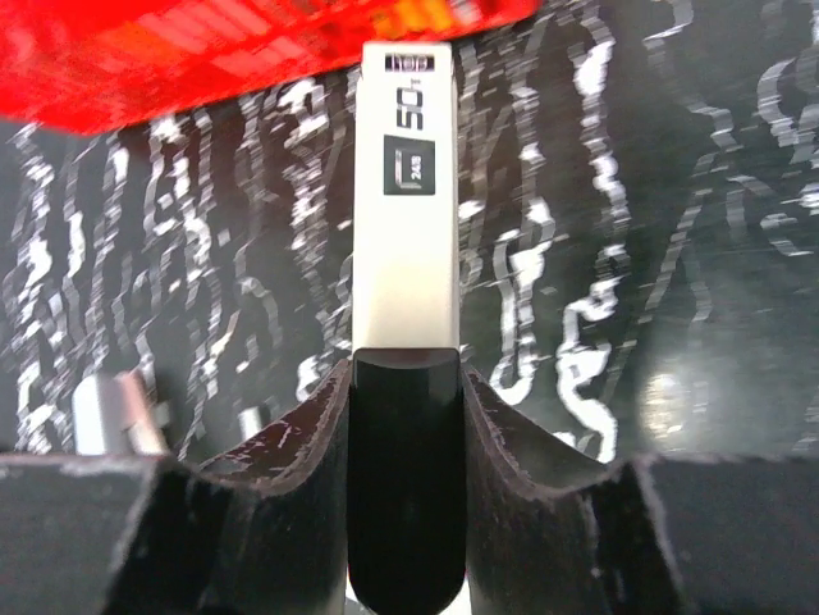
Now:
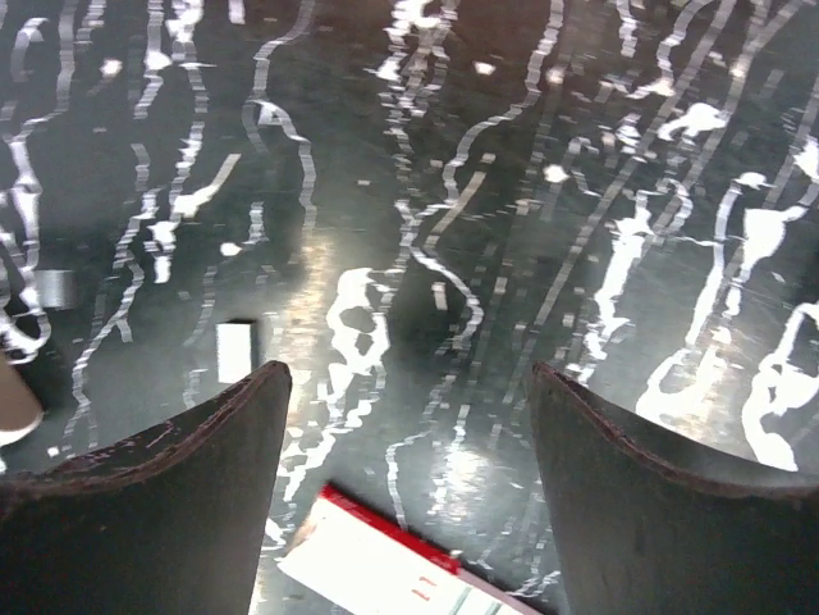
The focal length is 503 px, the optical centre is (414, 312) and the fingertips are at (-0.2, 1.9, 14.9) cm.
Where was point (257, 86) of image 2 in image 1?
[239, 272]
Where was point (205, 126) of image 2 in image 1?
[219, 302]
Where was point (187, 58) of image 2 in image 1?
[208, 267]
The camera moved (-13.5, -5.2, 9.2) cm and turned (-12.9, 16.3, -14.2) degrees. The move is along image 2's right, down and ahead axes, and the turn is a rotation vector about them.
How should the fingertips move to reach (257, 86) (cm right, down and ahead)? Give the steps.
In image 1: (239, 272)
Lens distortion: small
With the camera's turn undone = (239, 272) rotated by (12.9, -16.3, 14.2) degrees = (75, 65)
Disparity in x = 75 - 257 = -182 px
Pixels from centre = 75 - 414 = -339 px
Depth = (focal length * move right - pixels from centre * move ahead) / disparity = (503 * (-13.5) - (-339) * 9.2) / (-182) = (-6790.5 - (-3118.8)) / (-182) = -3671.7 / (-182) = 20.2 cm
Right of the camera ≈ -6.4 cm
Down from the camera ≈ -9.2 cm
From the fingertips = (right, down, depth) - fingertips = (-6.4, -9.2, 20.2) - (-0.2, 1.9, 14.9) = (-6.2, -11.1, 5.3) cm
Would the fingertips close on that exact spot? no
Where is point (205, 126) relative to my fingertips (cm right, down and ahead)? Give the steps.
In image 1: (219, 302)
Lens distortion: small
With the camera's turn undone = (219, 302) rotated by (12.9, -16.3, 14.2) degrees = (41, 94)
Disparity in x = 41 - 205 = -164 px
Pixels from centre = 41 - 414 = -373 px
Depth = (focal length * move right - pixels from centre * move ahead) / disparity = (503 * (-13.5) - (-373) * 9.2) / (-164) = (-6790.5 - (-3431.6)) / (-164) = -3358.9 / (-164) = 20.5 cm
Right of the camera = (x - centre x) * depth / focal length = (205 - 414) * 20.5 / 503 = -8.5 cm
Down from the camera = (y - centre y) * depth / focal length = (126 - 312) * 20.5 / 503 = -7.6 cm
From the fingertips = (right, down, depth) - fingertips = (-8.5, -7.6, 20.5) - (-0.2, 1.9, 14.9) = (-8.3, -9.5, 5.6) cm
Would the fingertips close on that exact spot? no
